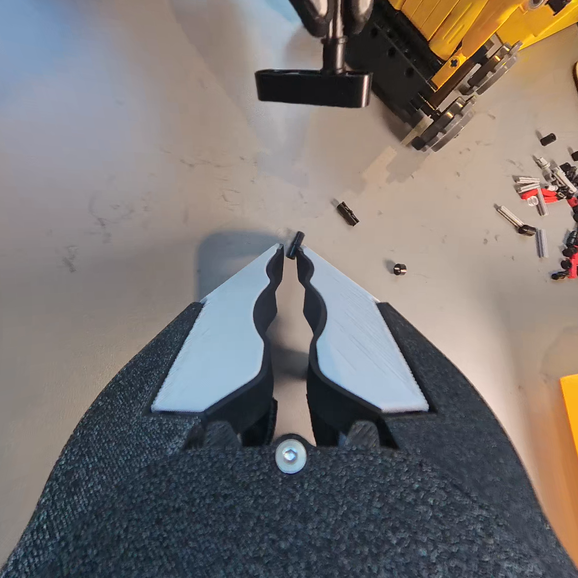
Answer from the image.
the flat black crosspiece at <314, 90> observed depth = 3.2 inches
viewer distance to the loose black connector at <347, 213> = 6.5 inches
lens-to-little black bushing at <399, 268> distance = 6.6 inches
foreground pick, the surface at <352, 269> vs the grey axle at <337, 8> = the grey axle at <337, 8>
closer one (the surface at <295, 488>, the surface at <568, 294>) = the surface at <295, 488>
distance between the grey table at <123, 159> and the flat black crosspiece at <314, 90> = 4.2 inches
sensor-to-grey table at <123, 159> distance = 5.5 inches
